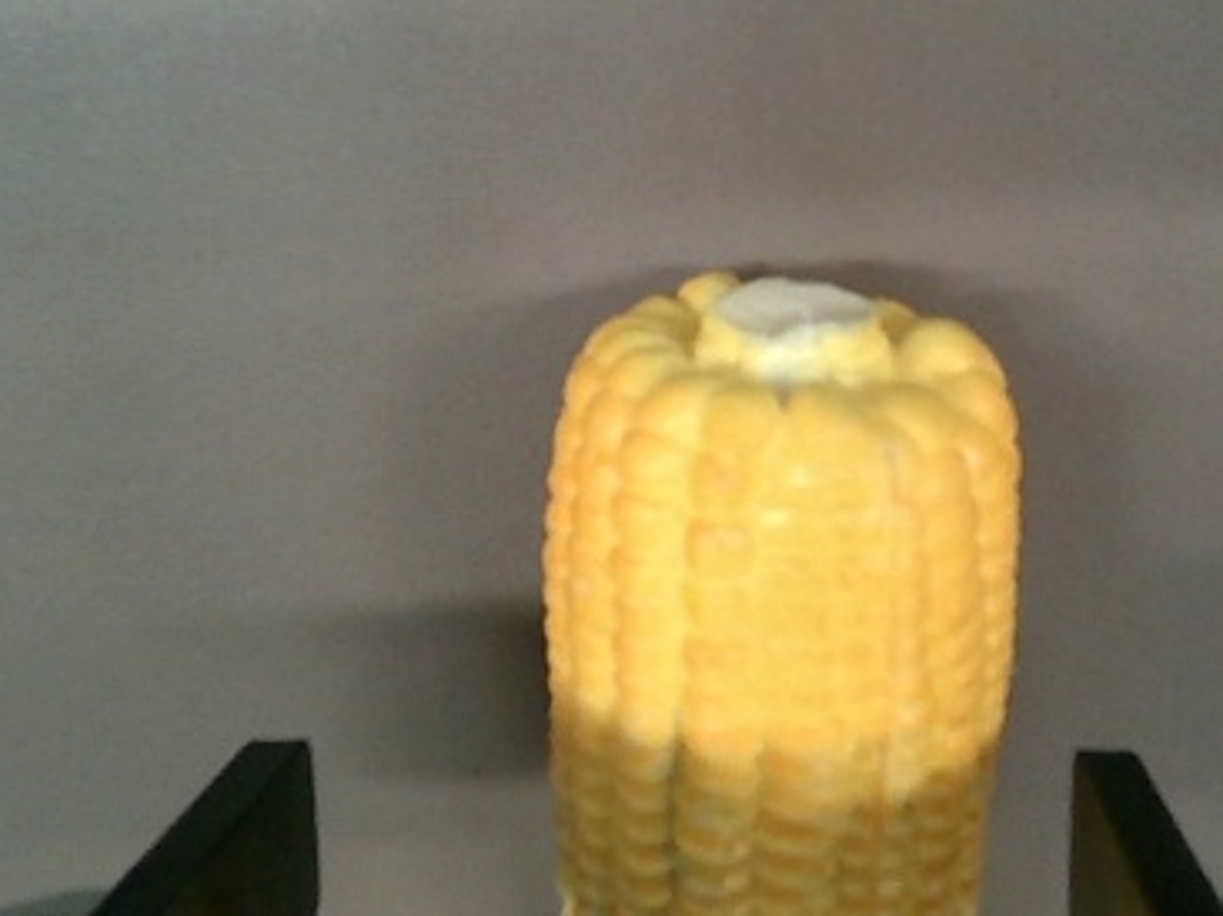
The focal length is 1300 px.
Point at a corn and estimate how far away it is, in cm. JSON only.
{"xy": [786, 603], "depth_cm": 12.2}
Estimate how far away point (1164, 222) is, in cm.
15.5
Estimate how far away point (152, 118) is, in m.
0.153
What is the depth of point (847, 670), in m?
0.124
